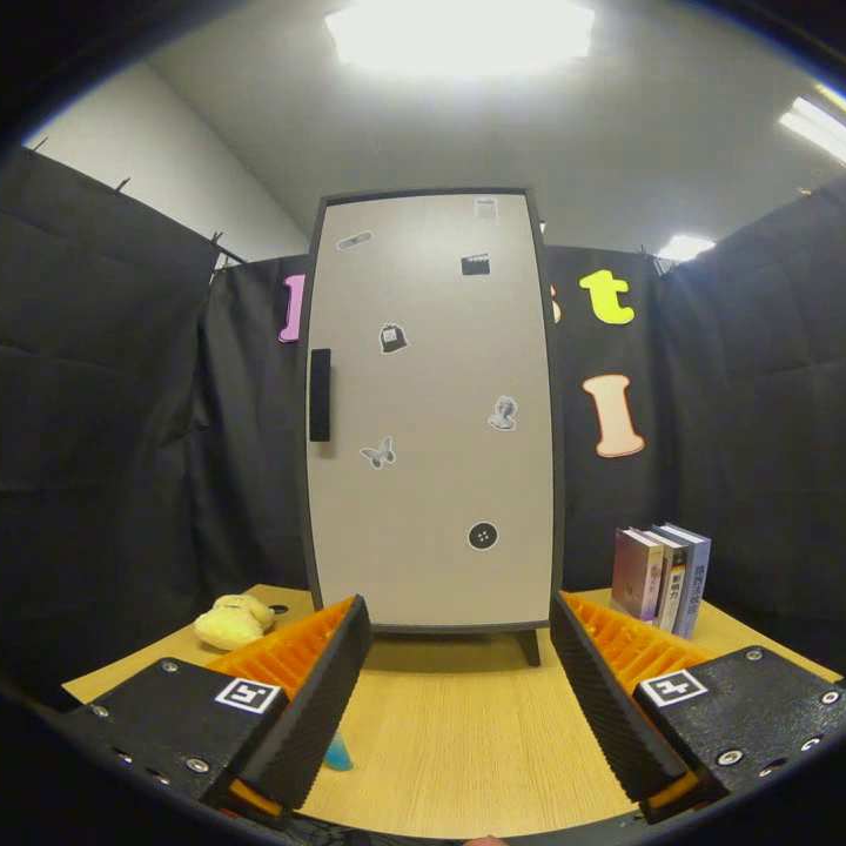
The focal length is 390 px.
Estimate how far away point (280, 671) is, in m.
0.084
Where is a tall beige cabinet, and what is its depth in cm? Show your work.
Pixel: (430, 411)
Edges: (307, 430), (554, 426)
Size in the image = √((554 - 307)² + (430 - 426)²) = 247 px
Actual size ≈ 33.3 cm
Depth = focal length × actual size / size in the image = 390 × 33.3 / 247 = 52.6 cm
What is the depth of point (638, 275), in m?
1.230
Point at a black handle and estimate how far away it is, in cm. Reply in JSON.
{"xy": [320, 395], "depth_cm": 49.4}
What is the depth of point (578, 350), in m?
1.224
